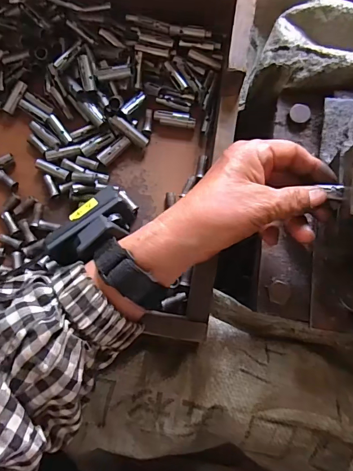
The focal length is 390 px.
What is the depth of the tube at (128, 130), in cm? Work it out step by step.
Endpoints: (109, 117), (147, 146)
Actual span: about 4.9 cm
Apparent span = sqrt((147 - 109)^2 + (146 - 117)^2) = 48 px
Depth = focal length * actual span / apparent span = 390 * 4.9 / 48 = 39.8 cm
